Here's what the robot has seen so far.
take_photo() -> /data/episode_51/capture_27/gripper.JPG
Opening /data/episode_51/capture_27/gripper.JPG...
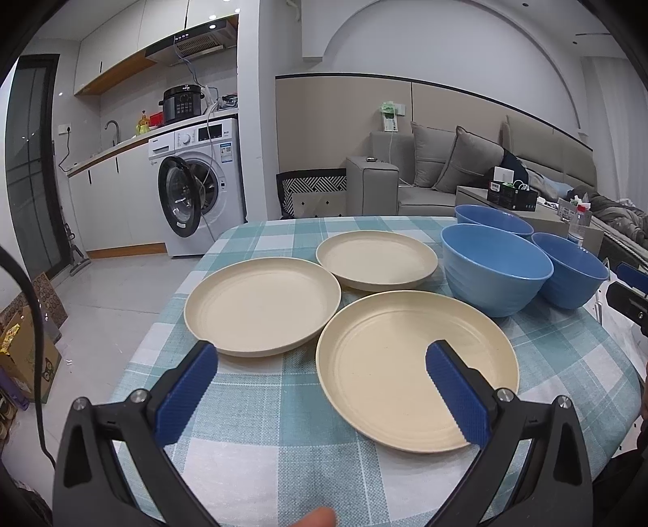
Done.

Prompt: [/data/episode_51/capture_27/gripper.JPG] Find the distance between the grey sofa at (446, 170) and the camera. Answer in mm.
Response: 1345 millimetres.

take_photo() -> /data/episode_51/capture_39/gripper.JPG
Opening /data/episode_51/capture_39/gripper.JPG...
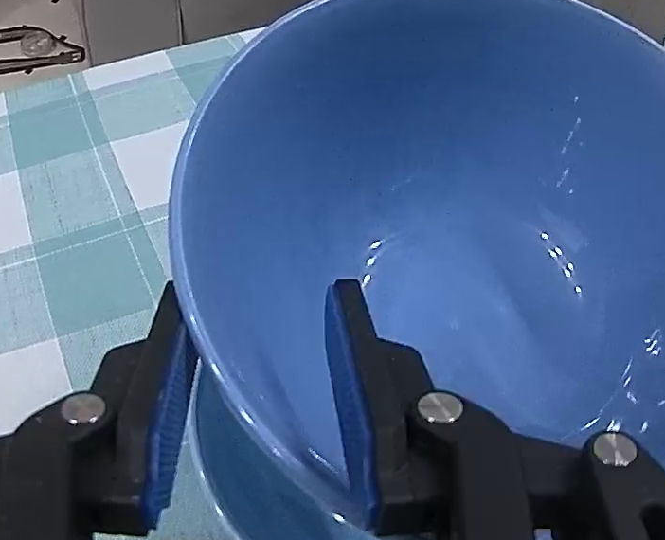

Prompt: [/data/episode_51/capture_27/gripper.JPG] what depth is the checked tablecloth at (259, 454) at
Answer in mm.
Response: 148 millimetres.

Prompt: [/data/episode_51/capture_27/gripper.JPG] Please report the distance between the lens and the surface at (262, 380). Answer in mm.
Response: 215 millimetres.

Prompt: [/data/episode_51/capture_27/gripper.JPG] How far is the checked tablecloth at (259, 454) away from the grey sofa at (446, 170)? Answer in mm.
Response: 1644 millimetres.

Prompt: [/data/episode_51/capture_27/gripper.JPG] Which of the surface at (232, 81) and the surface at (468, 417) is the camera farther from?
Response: The surface at (232, 81).

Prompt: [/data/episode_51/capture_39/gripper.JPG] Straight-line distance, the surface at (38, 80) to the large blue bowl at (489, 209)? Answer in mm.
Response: 1249 millimetres.

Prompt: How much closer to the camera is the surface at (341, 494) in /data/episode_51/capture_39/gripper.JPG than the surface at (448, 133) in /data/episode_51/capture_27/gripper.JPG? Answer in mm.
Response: 1286 millimetres.

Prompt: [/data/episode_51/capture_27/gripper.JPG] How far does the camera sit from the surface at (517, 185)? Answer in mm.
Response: 659 millimetres.

